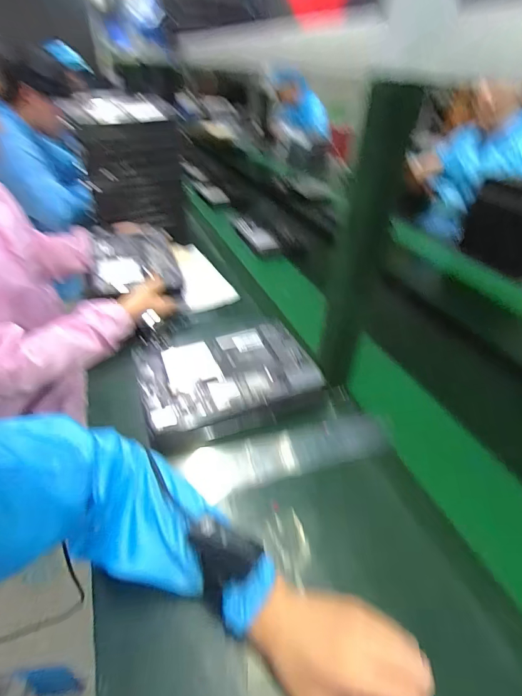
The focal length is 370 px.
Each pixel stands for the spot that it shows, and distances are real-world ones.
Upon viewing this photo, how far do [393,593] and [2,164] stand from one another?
158.2 centimetres

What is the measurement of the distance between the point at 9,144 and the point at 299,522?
1494 millimetres

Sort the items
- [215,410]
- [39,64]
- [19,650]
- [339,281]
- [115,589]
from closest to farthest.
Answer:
[115,589] < [215,410] < [19,650] < [339,281] < [39,64]

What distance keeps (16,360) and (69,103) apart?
78.3 cm

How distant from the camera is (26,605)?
1.042m

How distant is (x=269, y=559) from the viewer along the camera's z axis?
0.338 meters

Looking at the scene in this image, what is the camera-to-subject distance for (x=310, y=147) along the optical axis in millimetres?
2200

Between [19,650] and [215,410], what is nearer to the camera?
[215,410]

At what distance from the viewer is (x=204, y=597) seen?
1.250 ft

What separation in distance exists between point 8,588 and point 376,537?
3.911ft

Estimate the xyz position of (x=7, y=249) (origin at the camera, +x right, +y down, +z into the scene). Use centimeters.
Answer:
(-50.5, -19.6, 73.3)

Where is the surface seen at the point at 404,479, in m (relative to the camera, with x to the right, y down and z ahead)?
(0.169, 0.155, 0.434)

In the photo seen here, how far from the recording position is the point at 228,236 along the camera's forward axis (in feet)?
3.652

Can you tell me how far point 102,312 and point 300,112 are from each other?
8.022 feet

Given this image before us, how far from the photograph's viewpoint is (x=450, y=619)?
1.102 ft

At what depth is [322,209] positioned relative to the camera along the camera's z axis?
139.1 centimetres

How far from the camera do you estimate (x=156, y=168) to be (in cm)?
99.1

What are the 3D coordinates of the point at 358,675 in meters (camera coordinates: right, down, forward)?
(0.071, 0.240, 0.270)

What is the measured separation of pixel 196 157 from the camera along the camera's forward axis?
183.2 centimetres

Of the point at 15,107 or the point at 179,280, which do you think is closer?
the point at 179,280

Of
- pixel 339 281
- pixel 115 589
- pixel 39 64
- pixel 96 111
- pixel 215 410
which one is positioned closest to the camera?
pixel 115 589

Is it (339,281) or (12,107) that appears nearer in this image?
(339,281)

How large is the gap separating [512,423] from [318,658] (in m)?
0.589
